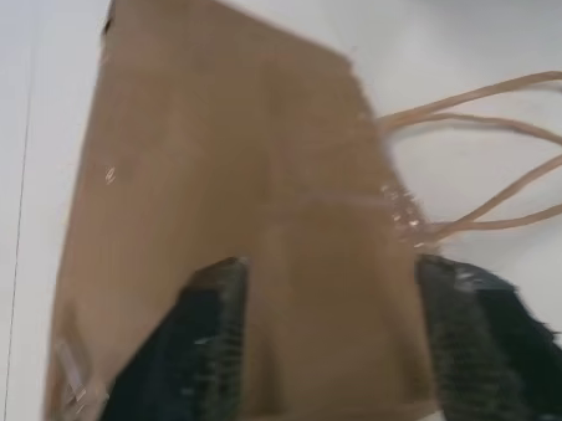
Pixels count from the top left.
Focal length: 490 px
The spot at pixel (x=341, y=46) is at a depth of 282 mm.
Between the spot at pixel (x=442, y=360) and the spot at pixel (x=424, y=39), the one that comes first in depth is the spot at pixel (x=442, y=360).
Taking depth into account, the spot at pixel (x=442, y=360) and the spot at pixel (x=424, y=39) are 219 mm apart.
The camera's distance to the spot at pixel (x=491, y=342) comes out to 68 mm.
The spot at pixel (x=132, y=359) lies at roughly 70 mm from the camera.
